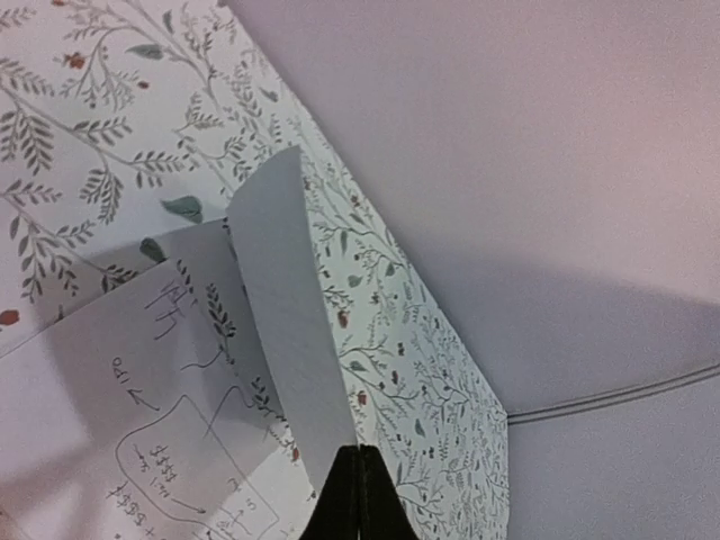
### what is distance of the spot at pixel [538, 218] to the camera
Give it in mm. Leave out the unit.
447

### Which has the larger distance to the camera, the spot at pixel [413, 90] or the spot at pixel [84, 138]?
spot at pixel [413, 90]

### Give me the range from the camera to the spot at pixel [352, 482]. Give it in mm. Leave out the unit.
74

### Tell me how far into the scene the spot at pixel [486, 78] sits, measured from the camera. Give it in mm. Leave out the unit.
333

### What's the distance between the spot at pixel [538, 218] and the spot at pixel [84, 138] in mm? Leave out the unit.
471

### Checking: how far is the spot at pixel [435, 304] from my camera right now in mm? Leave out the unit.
575

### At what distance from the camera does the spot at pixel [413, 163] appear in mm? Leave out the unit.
420

